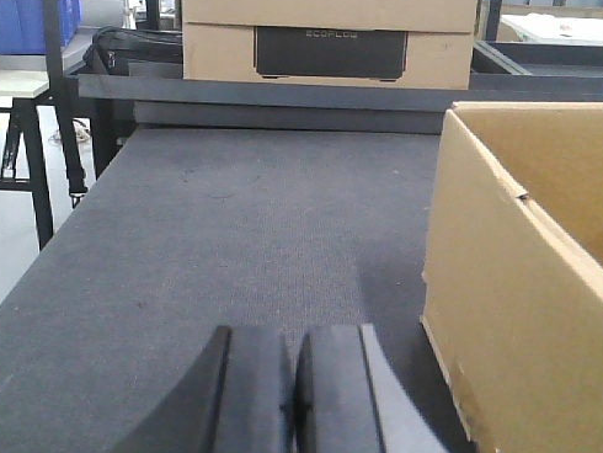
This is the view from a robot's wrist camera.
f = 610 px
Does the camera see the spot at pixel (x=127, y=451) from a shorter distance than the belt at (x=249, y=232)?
Yes.
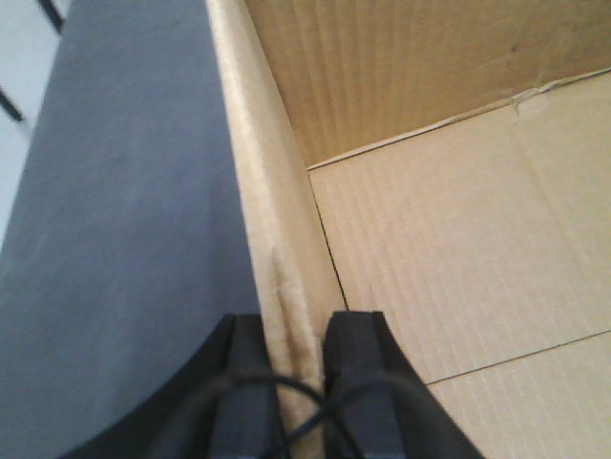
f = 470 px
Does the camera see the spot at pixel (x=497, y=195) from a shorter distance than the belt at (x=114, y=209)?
Yes.
